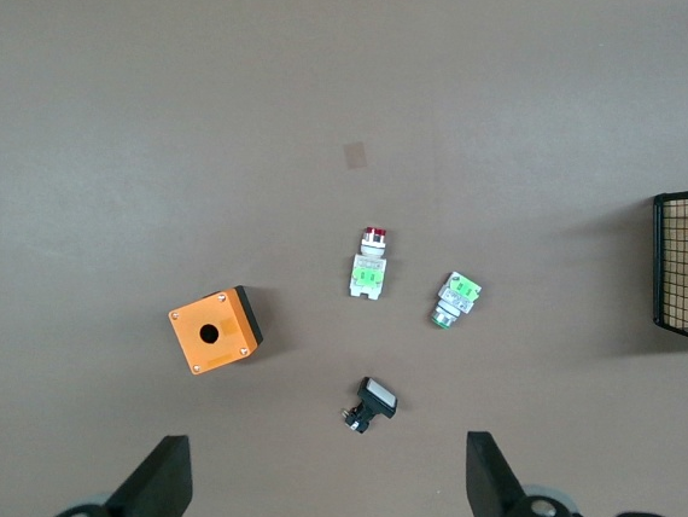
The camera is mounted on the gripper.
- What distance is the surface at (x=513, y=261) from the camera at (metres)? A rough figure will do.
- roughly 0.56 metres
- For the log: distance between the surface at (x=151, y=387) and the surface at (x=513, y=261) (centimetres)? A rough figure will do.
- roughly 48 centimetres
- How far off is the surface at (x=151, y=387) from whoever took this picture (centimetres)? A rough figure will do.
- roughly 60 centimetres
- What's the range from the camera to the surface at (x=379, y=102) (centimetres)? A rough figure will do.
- roughly 55 centimetres
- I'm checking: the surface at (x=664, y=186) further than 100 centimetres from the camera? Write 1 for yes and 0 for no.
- 0
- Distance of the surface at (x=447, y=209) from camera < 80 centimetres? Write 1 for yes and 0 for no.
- 1
